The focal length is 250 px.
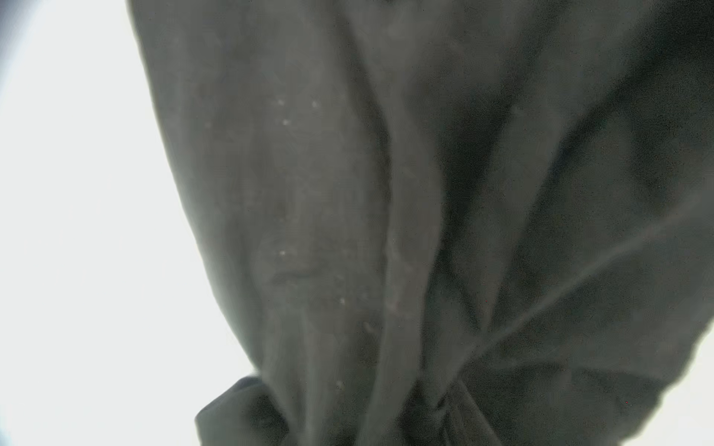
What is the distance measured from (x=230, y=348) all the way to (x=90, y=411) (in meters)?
0.051

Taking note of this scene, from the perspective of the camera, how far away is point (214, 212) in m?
0.082

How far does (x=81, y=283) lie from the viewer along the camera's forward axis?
8.5 centimetres

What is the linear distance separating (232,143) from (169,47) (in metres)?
0.034

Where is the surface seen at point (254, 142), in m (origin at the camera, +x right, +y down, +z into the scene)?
(-0.033, -0.024, 0.078)

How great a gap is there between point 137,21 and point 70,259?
0.247 feet

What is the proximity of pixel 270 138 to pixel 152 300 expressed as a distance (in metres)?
0.067

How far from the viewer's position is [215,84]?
0.078 metres

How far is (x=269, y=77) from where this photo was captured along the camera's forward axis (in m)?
0.075

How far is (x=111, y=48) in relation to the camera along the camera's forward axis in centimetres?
7.9

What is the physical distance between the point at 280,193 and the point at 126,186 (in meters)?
0.052

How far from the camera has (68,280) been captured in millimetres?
84

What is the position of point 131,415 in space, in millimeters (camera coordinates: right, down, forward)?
(-82, 64, 89)

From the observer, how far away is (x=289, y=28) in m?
0.075

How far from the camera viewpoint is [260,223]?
8.0 cm

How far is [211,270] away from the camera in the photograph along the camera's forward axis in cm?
8.6

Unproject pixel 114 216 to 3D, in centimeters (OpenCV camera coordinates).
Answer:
(-8.2, -0.3, 8.3)

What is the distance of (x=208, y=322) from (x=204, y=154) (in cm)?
5.4
